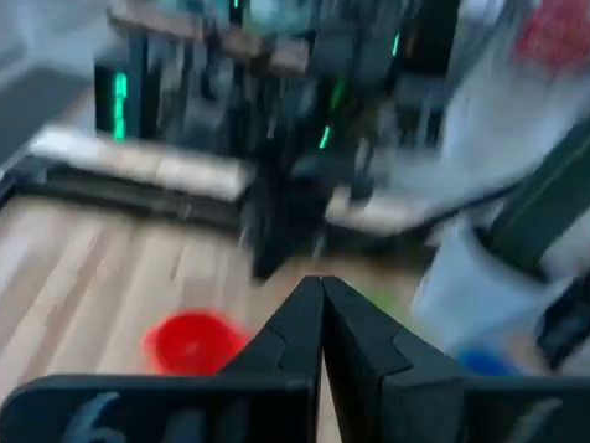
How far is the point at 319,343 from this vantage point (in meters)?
0.069

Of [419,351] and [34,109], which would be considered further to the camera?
[34,109]

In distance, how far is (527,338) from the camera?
594 millimetres

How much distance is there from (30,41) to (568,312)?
3.758 meters

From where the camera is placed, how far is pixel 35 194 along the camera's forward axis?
533 mm

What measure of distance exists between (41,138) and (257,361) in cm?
70.6

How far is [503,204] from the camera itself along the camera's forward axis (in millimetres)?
461

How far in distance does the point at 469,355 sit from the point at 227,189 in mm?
424

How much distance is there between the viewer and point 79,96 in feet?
8.506

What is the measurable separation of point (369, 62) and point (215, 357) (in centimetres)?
29.9

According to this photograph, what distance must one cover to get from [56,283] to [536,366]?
2.041 ft

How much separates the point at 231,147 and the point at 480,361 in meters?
0.368

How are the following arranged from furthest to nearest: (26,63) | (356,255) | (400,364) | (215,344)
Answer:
1. (26,63)
2. (356,255)
3. (215,344)
4. (400,364)

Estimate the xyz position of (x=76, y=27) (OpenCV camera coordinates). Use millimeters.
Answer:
(-1933, -1707, 3489)

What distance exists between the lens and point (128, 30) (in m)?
1.387

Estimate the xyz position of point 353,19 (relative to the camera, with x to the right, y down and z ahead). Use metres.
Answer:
(0.046, -0.159, 0.317)

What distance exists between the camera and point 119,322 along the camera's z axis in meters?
0.422

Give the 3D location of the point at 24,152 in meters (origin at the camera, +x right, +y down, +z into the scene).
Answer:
(-0.390, -0.100, 0.566)

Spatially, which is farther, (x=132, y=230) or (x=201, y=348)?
(x=132, y=230)

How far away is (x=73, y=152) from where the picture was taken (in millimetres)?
620

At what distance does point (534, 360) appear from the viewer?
0.563 m

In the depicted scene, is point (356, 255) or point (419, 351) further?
point (356, 255)

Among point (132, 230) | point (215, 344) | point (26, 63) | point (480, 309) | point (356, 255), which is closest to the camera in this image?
point (215, 344)
